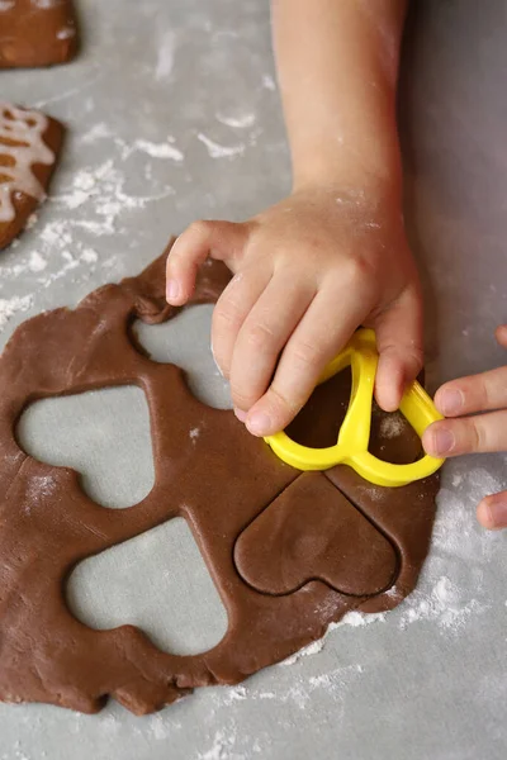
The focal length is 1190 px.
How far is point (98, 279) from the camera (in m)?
0.478
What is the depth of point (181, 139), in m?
0.515
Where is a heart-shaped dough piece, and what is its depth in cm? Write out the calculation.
Pixel: (314, 544)
Opposite edges: (240, 535), (396, 555)
Span in the image = √((396 - 240)² + (555 - 535)²) = 157 px
Physical span ≈ 5.6 cm
Distance from the camera = focal length · physical span / span in the image = 1190 · 5.6 / 157 = 42.4 cm
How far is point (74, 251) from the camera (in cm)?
48.4
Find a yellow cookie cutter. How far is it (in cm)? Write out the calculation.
Pixel: (363, 423)
Opposite edges: (345, 464), (374, 333)
Span in the image = √((374 - 345)² + (464 - 333)²) = 134 px
Physical span ≈ 4.8 cm
Distance from the camera = focal length · physical span / span in the image = 1190 · 4.8 / 134 = 42.6 cm
